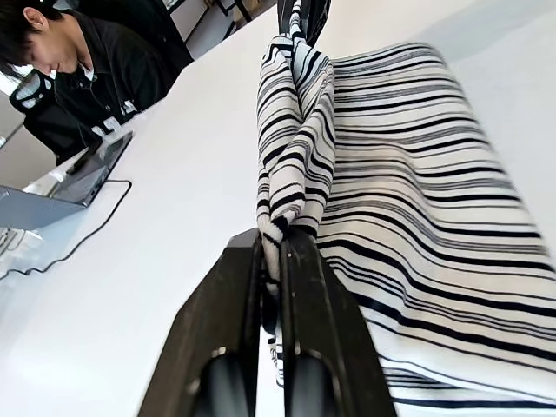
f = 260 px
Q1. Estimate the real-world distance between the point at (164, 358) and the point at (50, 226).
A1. 78 cm.

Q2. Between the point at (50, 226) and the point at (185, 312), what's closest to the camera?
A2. The point at (185, 312).

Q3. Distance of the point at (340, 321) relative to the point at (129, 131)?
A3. 88 cm.

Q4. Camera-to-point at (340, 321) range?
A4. 6 cm.

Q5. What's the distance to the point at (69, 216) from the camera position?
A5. 59 cm.

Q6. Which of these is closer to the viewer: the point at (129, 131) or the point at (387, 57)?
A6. The point at (387, 57).

